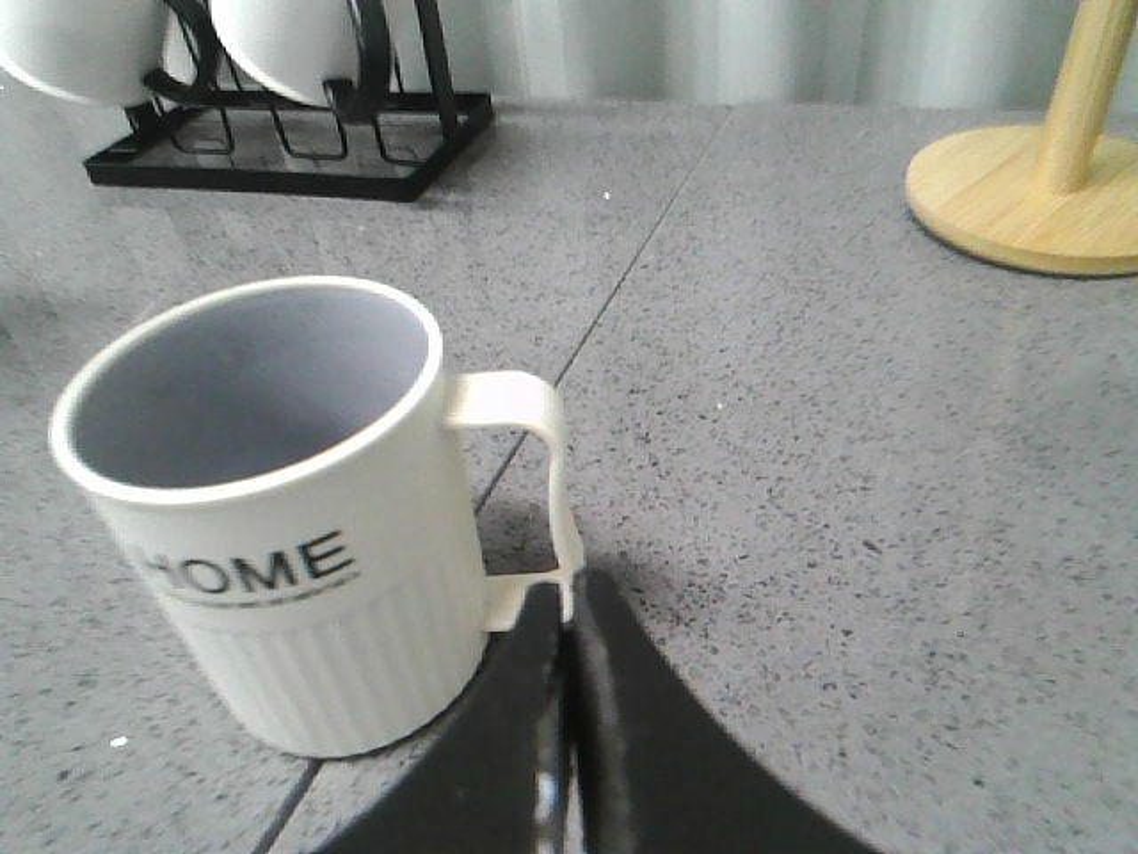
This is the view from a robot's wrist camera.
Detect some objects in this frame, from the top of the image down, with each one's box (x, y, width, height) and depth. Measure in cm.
1. black metal rack: [84, 0, 409, 201], 57.4 cm
2. wooden paper towel holder: [907, 0, 231, 276], 39.1 cm

